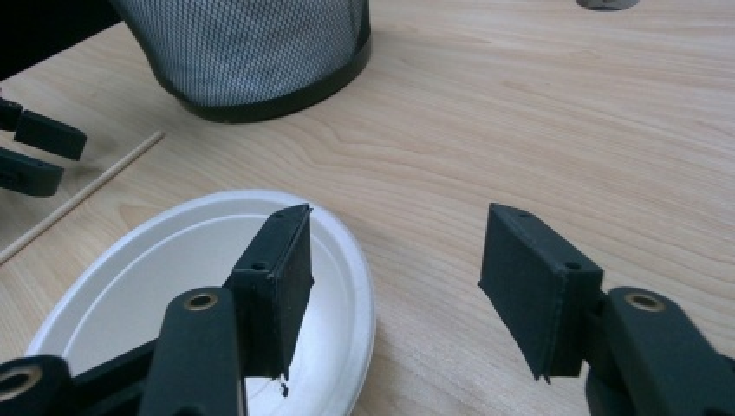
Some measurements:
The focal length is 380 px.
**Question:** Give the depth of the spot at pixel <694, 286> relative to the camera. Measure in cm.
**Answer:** 16.1

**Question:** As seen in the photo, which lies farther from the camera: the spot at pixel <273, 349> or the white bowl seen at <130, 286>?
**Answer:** white bowl seen at <130, 286>

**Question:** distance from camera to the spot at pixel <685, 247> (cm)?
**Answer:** 17.3

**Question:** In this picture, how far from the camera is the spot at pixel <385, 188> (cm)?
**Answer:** 22.7

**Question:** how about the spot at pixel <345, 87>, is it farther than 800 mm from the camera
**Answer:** no

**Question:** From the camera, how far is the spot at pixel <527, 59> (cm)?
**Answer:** 29.2

